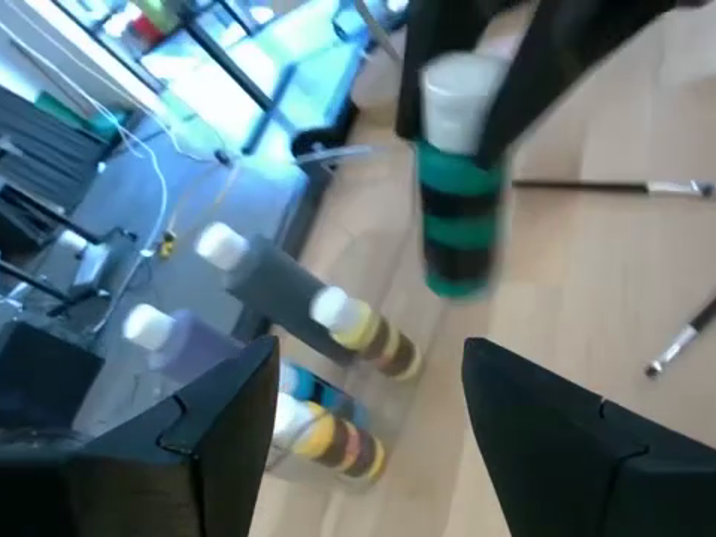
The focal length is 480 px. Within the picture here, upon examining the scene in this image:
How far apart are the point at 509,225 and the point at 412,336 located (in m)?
0.120

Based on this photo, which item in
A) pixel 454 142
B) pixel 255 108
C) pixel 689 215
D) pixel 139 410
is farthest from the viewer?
pixel 255 108

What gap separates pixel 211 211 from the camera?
2740 millimetres

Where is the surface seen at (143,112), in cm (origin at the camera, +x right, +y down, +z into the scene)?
(-212.9, -154.8, 465.4)

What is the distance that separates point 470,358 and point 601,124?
1.225 ft

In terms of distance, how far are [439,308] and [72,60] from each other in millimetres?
4886

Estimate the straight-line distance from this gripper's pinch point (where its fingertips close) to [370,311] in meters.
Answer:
0.225

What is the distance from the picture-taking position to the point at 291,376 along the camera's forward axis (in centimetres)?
32.7

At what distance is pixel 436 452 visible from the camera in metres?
0.334

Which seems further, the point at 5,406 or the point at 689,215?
the point at 5,406

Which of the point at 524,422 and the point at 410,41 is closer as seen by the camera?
the point at 524,422

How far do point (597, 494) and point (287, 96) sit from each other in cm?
316.3

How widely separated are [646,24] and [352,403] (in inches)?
11.51

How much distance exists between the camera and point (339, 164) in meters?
0.604

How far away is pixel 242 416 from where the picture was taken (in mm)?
75

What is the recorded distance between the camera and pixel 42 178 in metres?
4.025

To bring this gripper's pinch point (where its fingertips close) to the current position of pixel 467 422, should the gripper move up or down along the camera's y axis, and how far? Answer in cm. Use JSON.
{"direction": "down", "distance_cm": 8.5}

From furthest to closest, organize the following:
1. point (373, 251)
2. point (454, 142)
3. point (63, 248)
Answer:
point (63, 248) > point (373, 251) > point (454, 142)

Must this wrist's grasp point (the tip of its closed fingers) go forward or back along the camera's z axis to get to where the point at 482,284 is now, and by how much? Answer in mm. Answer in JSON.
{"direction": "forward", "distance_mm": 105}

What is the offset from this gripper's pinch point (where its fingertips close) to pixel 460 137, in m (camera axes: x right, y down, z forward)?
(0.030, -0.062, 0.047)

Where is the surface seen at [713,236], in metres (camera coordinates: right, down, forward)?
(0.218, -0.020, 0.309)

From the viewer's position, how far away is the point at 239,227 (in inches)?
96.52

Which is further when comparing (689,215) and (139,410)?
(139,410)

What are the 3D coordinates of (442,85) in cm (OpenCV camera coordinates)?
(2.6, -5.6, 15.1)

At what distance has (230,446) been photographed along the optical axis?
2.74 inches

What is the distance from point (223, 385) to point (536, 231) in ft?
1.148

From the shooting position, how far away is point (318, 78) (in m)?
2.849
